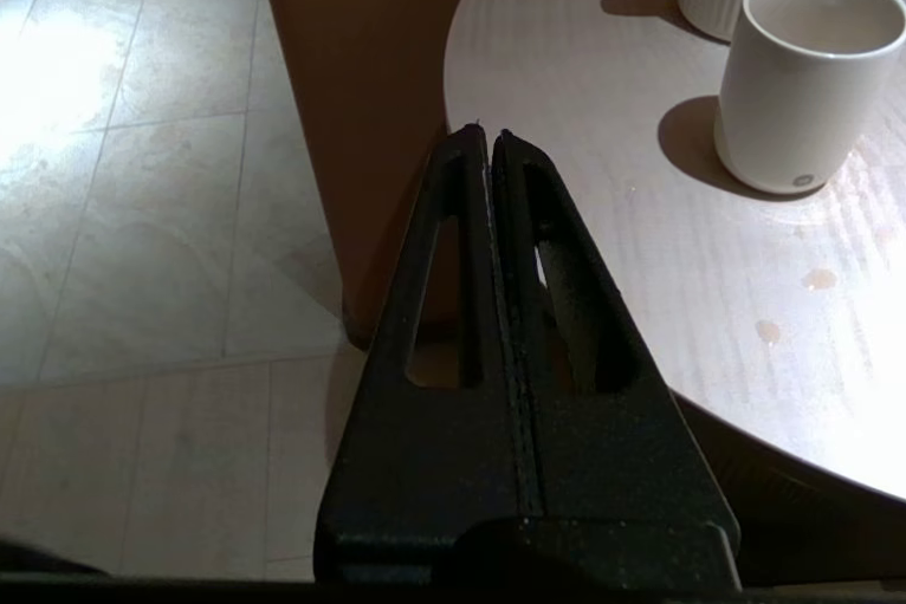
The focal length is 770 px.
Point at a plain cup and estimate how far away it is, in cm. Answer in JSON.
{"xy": [826, 24], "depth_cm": 39.5}
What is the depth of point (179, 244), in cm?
138.1
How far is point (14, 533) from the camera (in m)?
1.06
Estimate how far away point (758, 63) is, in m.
0.37
